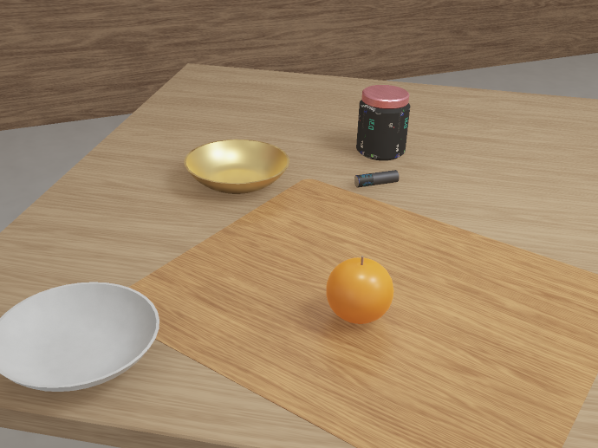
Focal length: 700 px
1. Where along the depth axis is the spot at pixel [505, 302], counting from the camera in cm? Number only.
78.5
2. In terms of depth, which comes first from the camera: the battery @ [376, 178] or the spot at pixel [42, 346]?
spot at pixel [42, 346]
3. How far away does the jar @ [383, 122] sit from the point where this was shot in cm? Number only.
106.8
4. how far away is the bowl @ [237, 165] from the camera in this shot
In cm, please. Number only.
106.4
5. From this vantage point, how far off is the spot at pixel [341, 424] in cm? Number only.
62.2
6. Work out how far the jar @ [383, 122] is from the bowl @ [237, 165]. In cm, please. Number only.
23.4
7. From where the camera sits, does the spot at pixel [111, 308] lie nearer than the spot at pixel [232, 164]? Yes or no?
yes
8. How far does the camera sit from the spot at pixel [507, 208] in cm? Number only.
98.0
